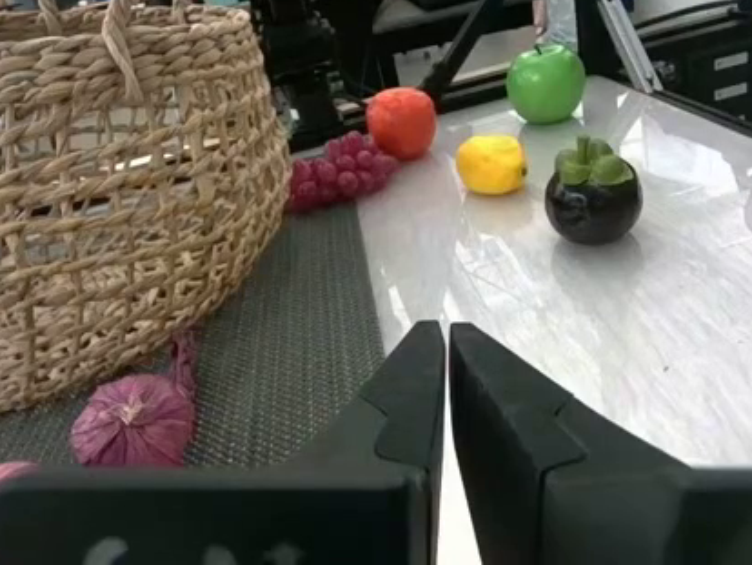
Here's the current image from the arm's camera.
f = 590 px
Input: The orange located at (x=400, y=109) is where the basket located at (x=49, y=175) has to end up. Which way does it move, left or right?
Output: Right
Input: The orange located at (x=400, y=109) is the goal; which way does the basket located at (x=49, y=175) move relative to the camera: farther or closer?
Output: Farther
